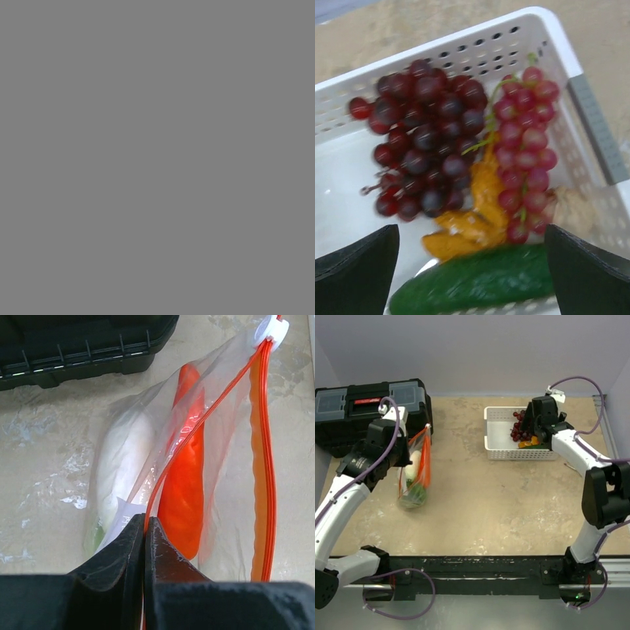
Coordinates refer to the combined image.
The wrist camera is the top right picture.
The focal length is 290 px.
[request] Along the approach axis only, how far from the fingertips to the green cucumber at (480, 282)? Answer in m.
[reply] 0.006
[request] In which direction and by how much should the end effector translate sideways to align with the green cucumber at (480, 282)? Answer in m. Positive means right.
[reply] +0.006
